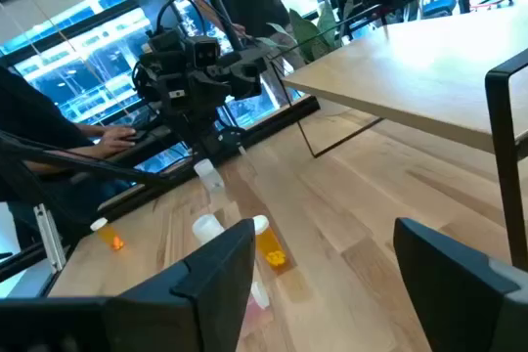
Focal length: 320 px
In the wrist camera view, aligning the jaws with the orange-yellow bottle at [268, 244] takes a move of 1.8 inches left and 5.3 inches down.
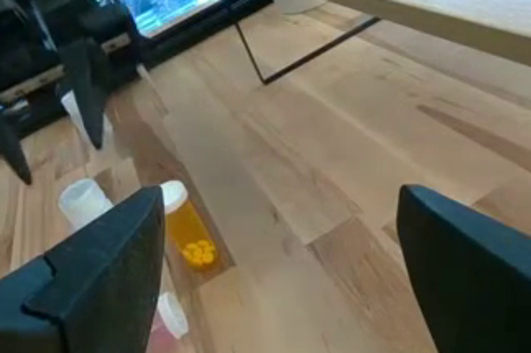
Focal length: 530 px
In the wrist camera view, aligning the jaws with the yellow bottle at [189, 235] takes a move of 1.7 inches left and 5.4 inches down.
